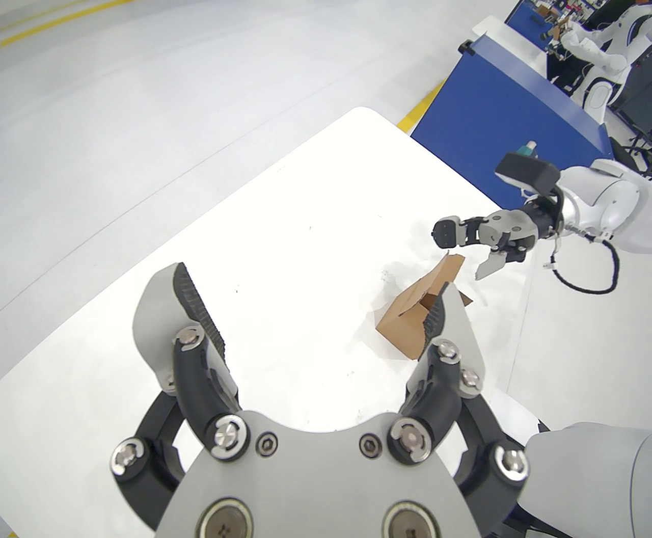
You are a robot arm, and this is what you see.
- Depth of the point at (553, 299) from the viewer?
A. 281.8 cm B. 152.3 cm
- B. 152.3 cm
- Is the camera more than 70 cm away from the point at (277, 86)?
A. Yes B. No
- A. Yes
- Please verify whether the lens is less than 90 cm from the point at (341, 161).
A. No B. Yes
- B. Yes
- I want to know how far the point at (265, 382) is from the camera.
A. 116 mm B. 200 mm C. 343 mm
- C. 343 mm
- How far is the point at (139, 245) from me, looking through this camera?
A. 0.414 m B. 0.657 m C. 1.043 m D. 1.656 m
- C. 1.043 m
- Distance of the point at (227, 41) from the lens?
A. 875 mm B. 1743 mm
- B. 1743 mm
